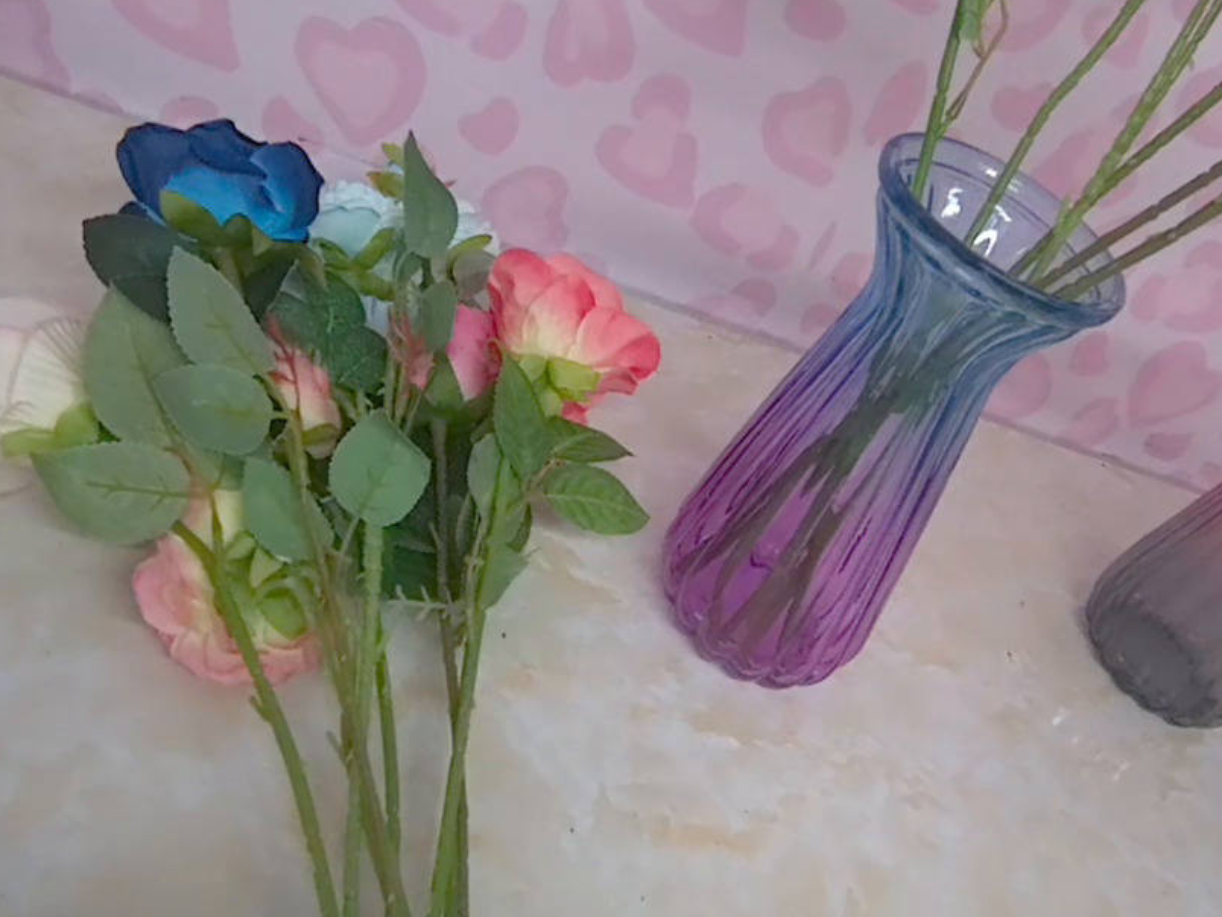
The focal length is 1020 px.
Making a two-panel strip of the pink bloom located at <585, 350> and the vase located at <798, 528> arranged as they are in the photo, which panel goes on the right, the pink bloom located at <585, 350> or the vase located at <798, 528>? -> The vase
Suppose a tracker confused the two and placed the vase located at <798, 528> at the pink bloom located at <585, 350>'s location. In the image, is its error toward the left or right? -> Left
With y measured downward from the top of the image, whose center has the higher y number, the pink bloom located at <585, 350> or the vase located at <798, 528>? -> The vase
